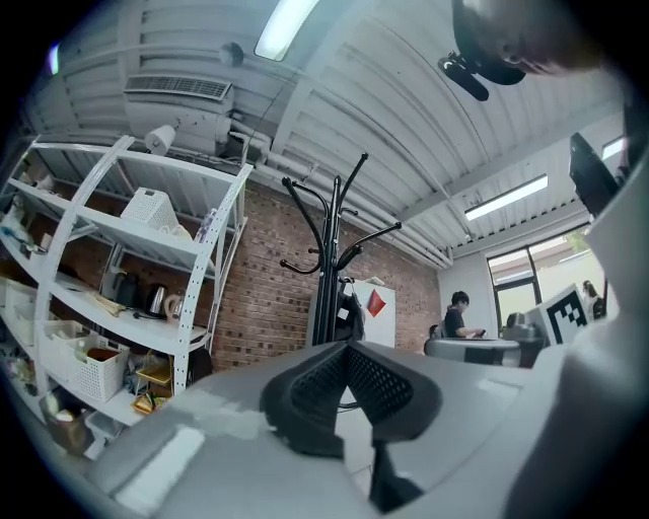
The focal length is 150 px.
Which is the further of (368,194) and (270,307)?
(368,194)

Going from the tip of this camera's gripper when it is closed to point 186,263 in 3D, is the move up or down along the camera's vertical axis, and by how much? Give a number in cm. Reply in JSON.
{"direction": "up", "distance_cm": 4.6}

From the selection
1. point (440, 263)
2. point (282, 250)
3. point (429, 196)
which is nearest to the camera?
point (282, 250)

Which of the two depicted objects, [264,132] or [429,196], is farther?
[429,196]

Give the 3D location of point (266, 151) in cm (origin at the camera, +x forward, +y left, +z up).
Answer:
(113.7, 54.6, 98.5)

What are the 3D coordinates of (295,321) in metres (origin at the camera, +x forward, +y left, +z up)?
(1.293, 0.283, -0.535)

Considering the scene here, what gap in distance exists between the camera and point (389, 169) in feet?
5.07

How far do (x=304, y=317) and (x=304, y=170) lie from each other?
1362mm

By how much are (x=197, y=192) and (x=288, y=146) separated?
1.13 metres

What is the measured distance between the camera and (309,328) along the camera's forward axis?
3.947ft

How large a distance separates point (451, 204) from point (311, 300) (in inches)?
90.67

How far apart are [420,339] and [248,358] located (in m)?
2.48

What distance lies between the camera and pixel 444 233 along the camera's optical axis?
2.43 m

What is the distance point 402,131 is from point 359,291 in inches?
59.98

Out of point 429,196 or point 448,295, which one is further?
point 448,295

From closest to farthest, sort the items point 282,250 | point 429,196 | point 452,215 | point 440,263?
1. point 282,250
2. point 429,196
3. point 452,215
4. point 440,263

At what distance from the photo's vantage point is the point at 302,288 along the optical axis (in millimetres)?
1422

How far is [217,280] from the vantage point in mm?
862

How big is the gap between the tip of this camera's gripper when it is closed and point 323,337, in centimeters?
25.8

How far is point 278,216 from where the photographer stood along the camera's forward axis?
1.50 m

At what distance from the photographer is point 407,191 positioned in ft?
5.83

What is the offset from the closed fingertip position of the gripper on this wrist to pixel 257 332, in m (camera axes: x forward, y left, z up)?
(0.999, 0.577, -0.523)

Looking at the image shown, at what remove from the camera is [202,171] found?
60.2 centimetres

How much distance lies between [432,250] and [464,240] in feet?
3.50

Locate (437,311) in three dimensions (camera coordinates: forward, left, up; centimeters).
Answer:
(266.9, -225.8, -102.6)

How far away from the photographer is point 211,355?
0.88m

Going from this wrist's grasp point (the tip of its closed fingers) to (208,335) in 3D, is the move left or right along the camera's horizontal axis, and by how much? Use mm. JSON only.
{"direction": "left", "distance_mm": 819}
